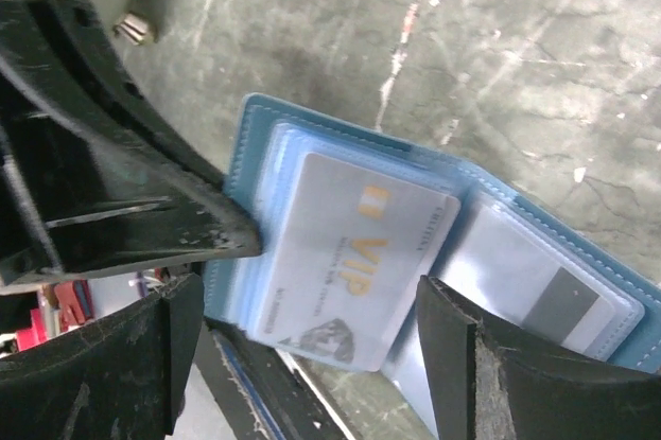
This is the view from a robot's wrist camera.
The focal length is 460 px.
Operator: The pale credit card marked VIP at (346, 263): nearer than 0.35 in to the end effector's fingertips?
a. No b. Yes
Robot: a.
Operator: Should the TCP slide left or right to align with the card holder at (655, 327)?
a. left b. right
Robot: b.
